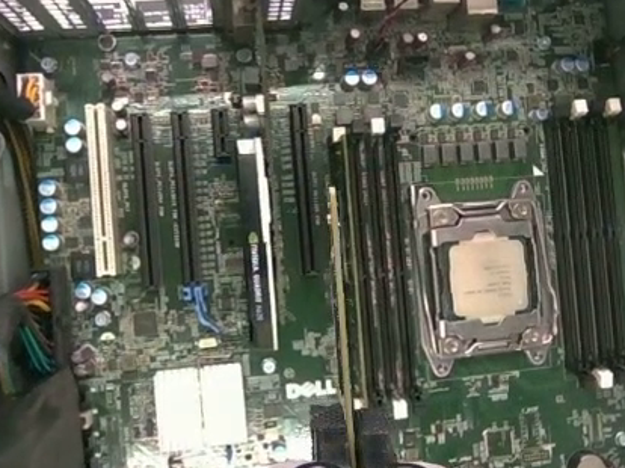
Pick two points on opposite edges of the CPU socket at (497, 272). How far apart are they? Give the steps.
True size ≈ 7.5 cm
Endpoints: (417, 281), (548, 268)
Size in the image = √((548 - 417)² + (281 - 268)²) = 132 px
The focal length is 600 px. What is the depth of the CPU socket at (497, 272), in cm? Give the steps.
Distance = focal length × true size / size in the image = 600 × 7.5 / 132 = 34.1 cm
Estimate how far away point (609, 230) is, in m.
0.34
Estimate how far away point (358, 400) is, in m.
0.31
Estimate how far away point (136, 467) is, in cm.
30.2
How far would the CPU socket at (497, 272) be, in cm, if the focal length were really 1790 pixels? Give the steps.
Distance = focal length × true size / size in the image = 1790 × 7.5 / 132 = 101.7 cm
